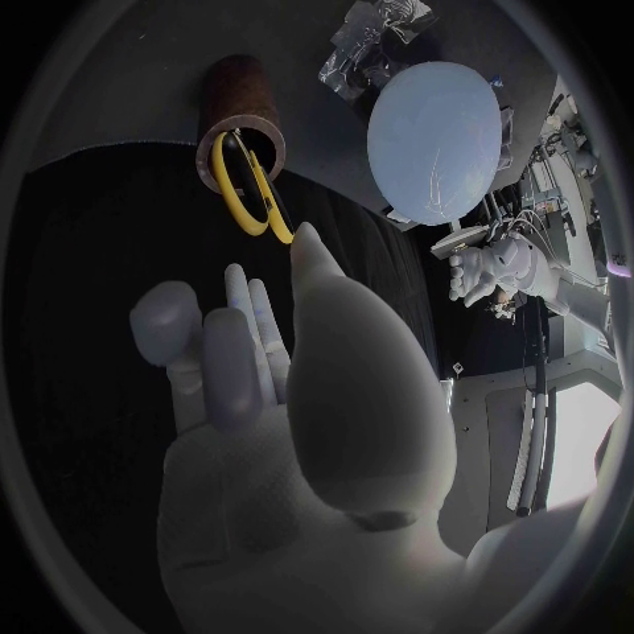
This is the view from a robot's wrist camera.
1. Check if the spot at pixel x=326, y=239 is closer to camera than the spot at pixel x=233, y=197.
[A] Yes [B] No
B
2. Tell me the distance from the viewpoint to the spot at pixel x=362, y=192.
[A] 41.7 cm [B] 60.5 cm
A
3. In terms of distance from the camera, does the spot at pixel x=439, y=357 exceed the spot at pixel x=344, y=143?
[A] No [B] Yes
B
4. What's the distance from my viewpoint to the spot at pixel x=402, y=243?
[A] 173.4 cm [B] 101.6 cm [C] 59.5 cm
A
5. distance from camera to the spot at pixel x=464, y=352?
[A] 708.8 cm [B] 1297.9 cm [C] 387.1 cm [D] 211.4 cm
D
